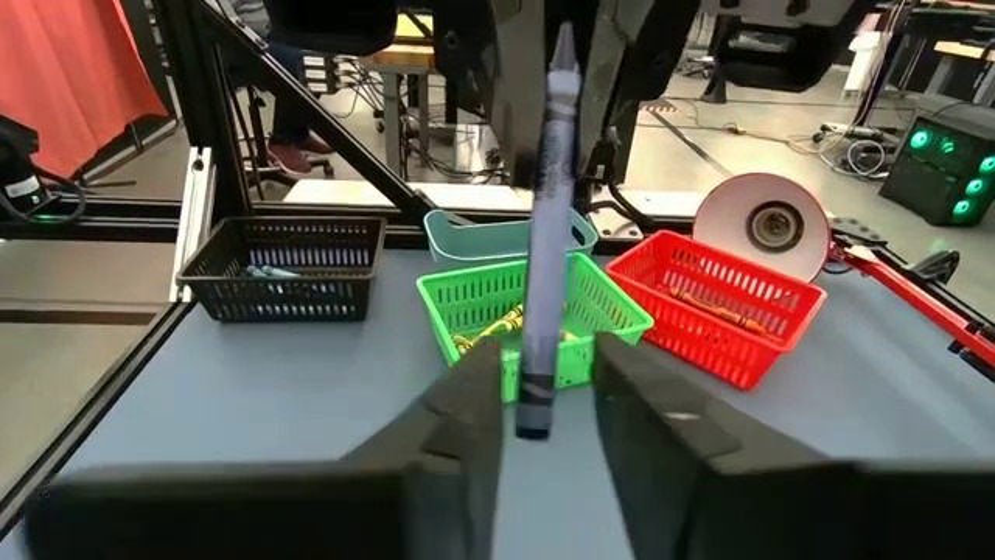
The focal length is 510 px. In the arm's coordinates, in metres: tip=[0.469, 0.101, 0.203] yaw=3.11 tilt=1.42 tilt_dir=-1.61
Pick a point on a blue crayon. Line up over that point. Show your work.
Blue crayon: pixel (543, 234)
Spot straight below the gripper: (546, 363)
Offset right in the image ~ -0.001 m
Offset up in the image ~ 0.014 m
Image right, in the arm's axes = (cos(yaw), sin(yaw)) = (cos(3.11), sin(3.11)) = (-1.000, 0.032)
Image up, in the arm's axes = (-sin(yaw), cos(yaw)) = (-0.032, -1.000)
Move = offset right * image right + offset up * image up = -0.001 * (-1.000, 0.032) + 0.014 * (-0.032, -1.000) = (0.001, -0.014) m
Target = tip + move = (0.469, 0.101) + (0.001, -0.014) = (0.470, 0.087) m
Length of the move = sqrt(0.001**2 + (-0.014)**2) = 0.014 m
Already lined up (within 0.02 m)? 0.014 < 0.02, so yes
